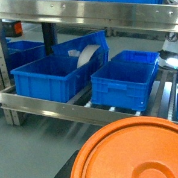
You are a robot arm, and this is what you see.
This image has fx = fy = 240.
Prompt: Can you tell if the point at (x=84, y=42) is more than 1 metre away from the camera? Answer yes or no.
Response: yes

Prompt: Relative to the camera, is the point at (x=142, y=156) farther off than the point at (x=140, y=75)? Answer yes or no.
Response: no

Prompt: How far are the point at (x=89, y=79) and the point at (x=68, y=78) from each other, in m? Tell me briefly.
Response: That's roughly 0.39 metres.

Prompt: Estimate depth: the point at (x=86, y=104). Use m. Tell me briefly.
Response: Maybe 1.45 metres.

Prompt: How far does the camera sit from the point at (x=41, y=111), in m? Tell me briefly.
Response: I'd estimate 1.49 metres.

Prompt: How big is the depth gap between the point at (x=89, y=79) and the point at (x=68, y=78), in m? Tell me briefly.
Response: That's about 0.37 metres.

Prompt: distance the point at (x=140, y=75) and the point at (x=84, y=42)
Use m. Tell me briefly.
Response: It comes to 0.49 metres.

